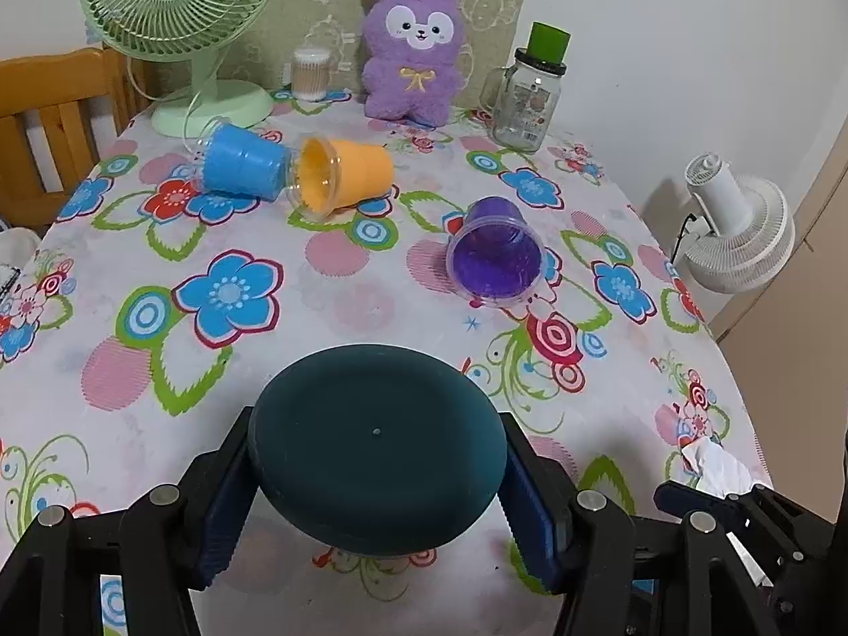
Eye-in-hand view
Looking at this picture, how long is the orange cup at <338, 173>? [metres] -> 0.092 metres
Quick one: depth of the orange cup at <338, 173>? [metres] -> 0.321 metres
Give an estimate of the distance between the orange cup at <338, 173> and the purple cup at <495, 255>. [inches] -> 6.1 inches
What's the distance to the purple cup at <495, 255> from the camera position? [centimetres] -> 35.7 centimetres
